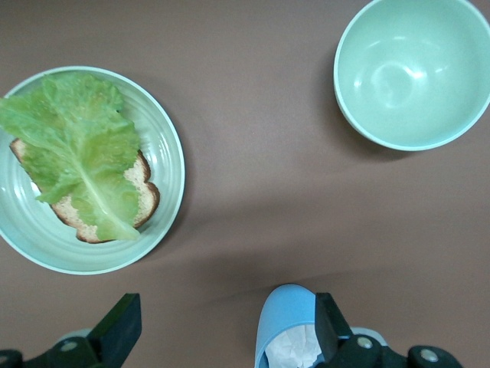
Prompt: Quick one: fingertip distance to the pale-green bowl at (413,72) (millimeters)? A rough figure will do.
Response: 271mm

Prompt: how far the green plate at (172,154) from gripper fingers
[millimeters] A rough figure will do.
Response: 173mm

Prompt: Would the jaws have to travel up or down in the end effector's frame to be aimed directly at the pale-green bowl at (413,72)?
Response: up

